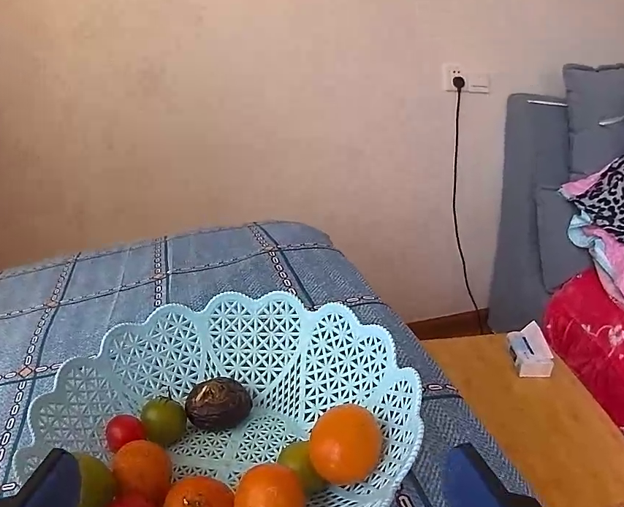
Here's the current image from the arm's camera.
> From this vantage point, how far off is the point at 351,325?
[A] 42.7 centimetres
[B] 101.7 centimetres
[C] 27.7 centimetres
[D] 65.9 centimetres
C
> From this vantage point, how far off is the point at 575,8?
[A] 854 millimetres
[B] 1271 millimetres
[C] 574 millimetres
B
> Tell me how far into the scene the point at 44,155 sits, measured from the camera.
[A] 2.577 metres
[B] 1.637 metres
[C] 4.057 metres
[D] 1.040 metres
D
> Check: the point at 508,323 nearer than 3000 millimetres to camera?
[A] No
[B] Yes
B
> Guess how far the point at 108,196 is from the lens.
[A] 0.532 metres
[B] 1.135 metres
B
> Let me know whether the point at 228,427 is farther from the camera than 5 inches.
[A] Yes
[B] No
A
